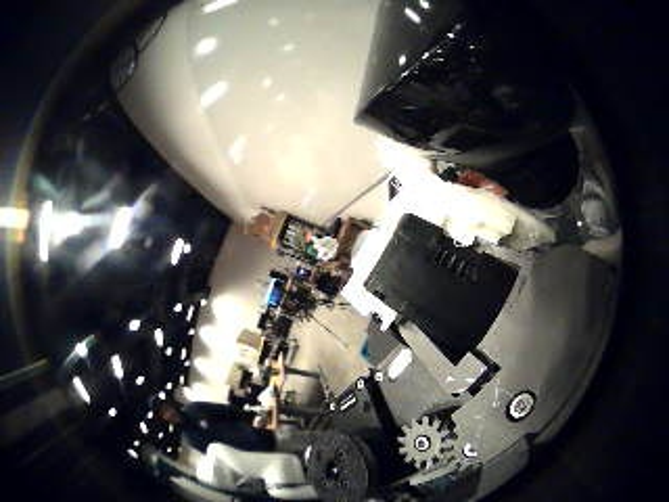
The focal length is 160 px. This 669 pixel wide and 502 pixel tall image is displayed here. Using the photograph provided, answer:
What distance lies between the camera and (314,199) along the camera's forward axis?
5.113 feet

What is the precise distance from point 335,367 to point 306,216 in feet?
7.253

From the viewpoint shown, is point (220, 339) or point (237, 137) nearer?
point (237, 137)

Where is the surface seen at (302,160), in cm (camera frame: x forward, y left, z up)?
(101.2, 21.4, 62.5)

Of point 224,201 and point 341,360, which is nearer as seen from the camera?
point 341,360

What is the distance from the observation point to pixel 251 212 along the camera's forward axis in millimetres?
3129

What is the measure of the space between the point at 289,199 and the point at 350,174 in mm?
999

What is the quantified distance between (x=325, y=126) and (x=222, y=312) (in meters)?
6.581

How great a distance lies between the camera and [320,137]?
2.466ft

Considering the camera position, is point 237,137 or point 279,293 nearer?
point 237,137

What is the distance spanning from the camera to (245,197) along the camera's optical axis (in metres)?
2.306

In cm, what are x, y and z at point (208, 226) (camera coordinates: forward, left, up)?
(427.1, 405.4, 70.6)

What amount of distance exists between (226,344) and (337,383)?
5221 millimetres

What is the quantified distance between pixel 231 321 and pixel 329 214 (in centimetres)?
573.6

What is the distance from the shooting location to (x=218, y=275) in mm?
5164

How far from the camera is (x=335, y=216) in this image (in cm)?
176.3

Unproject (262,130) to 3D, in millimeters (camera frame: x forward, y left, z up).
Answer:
(813, 453, 762)

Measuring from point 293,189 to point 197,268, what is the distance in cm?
514.7

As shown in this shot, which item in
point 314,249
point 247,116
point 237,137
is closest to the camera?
point 247,116

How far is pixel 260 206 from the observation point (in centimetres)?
243.3

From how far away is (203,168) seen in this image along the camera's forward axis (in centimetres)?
167.0

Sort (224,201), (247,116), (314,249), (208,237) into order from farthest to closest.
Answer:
(208,237) → (224,201) → (314,249) → (247,116)

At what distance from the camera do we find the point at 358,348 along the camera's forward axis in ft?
5.753
